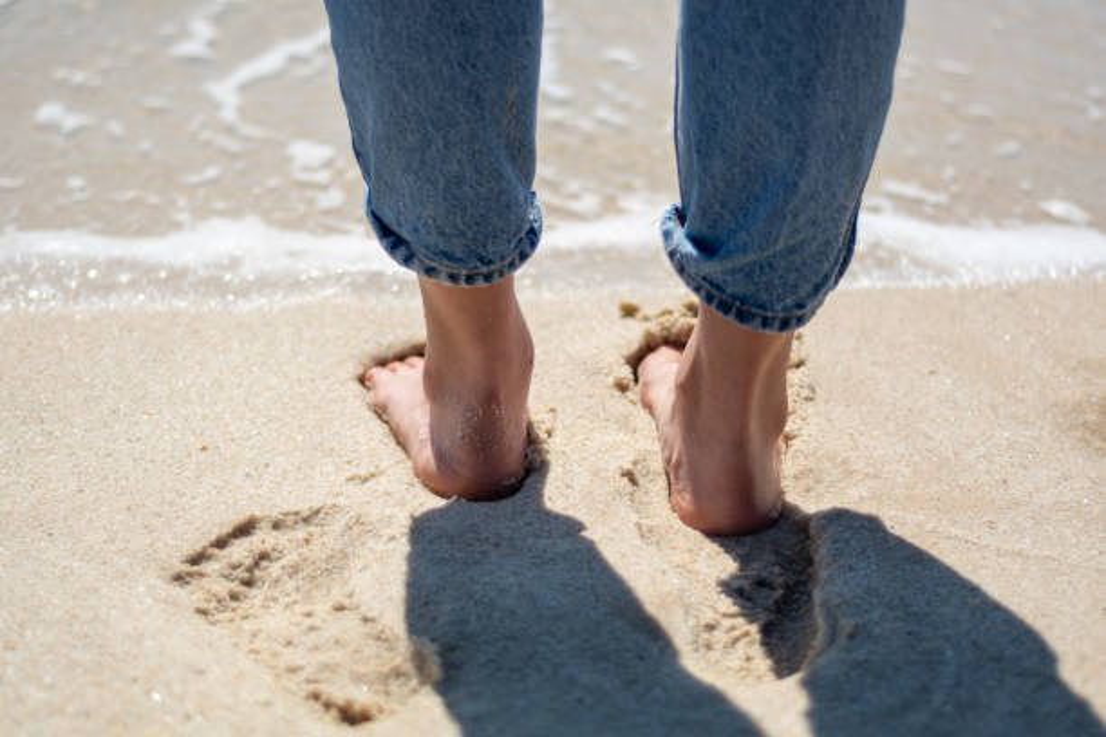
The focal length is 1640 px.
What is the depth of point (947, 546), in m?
1.220
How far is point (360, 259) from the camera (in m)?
1.686
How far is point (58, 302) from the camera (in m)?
1.581
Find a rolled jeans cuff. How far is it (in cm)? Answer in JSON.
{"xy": [732, 306], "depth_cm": 115.1}
